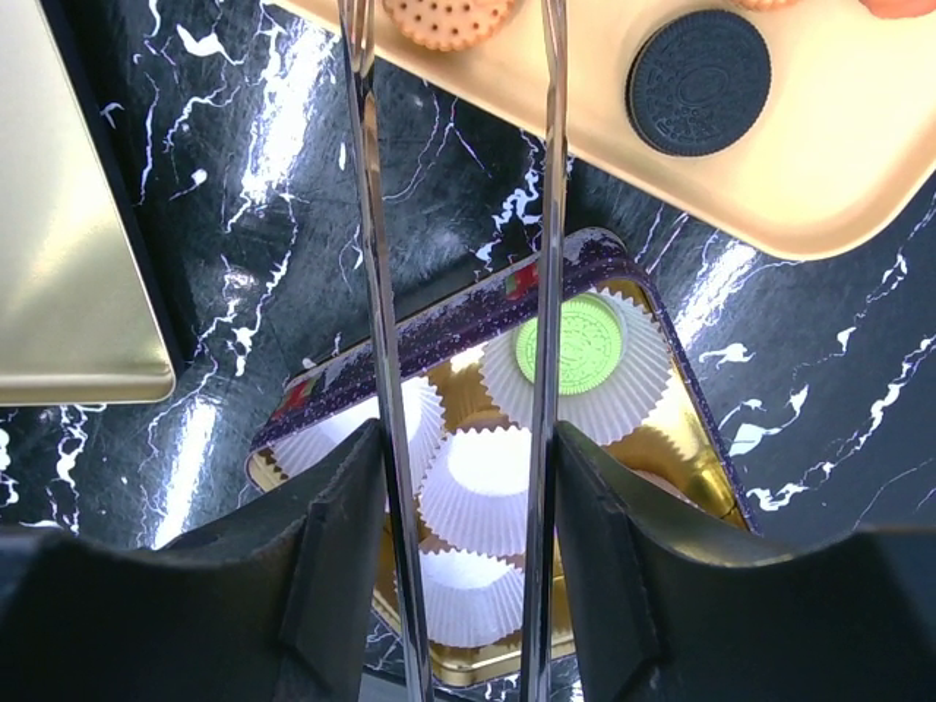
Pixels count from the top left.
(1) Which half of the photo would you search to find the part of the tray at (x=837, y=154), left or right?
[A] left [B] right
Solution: [B] right
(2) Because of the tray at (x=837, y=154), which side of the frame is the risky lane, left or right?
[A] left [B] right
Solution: [B] right
